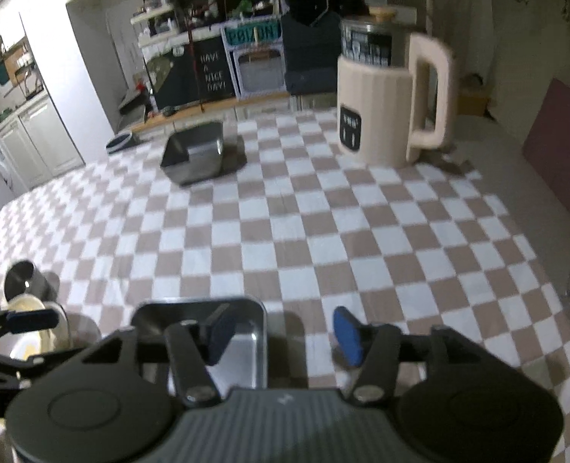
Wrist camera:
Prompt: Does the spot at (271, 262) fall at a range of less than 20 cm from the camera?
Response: no

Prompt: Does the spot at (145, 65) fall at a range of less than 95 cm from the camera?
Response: no

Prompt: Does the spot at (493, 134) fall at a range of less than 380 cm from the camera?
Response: yes

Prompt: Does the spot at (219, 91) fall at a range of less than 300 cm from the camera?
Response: yes

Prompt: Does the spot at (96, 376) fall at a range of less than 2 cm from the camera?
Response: no

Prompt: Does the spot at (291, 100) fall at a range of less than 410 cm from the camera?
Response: yes

